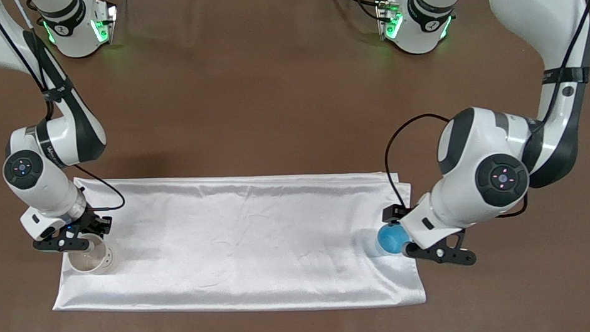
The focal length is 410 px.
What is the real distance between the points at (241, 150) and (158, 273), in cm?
39.8
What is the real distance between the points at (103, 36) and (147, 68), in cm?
17.7
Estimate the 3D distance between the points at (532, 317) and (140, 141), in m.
1.10
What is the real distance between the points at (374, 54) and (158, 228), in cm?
82.0
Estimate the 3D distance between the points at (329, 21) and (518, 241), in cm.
82.5
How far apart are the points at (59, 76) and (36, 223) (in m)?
0.29
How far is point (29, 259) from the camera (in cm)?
107.0
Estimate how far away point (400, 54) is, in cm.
125.8
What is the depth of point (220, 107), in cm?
120.2
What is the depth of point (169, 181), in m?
1.12
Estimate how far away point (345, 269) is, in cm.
102.8
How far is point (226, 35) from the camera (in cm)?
128.1
